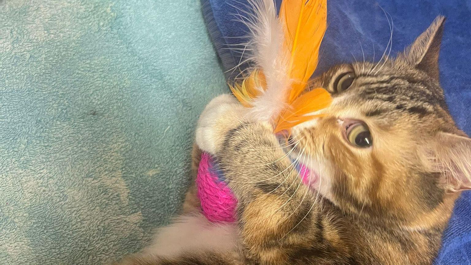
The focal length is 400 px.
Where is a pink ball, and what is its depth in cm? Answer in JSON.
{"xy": [221, 192], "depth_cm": 22.8}
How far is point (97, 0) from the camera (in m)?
0.29
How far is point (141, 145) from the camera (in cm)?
27.8
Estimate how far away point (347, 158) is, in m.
0.21
